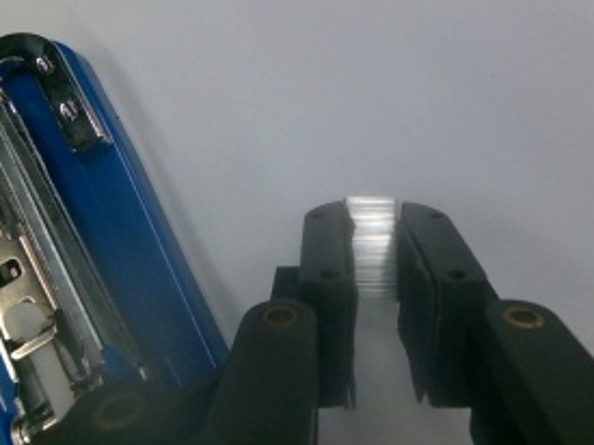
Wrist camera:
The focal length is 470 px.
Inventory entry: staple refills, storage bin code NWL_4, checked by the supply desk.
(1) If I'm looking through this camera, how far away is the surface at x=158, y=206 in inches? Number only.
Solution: 5.2
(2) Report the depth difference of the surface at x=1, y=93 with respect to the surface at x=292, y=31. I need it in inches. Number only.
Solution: -1.0
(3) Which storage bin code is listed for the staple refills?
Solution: The storage bin code listed for the staple refills is NWL_4.
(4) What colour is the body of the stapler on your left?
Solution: The stapler's body is blue.
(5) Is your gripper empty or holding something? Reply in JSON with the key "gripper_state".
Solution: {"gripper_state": "holding something"}
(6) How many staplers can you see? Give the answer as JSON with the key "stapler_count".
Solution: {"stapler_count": 1}
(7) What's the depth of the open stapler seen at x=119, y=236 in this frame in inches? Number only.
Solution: 4.8
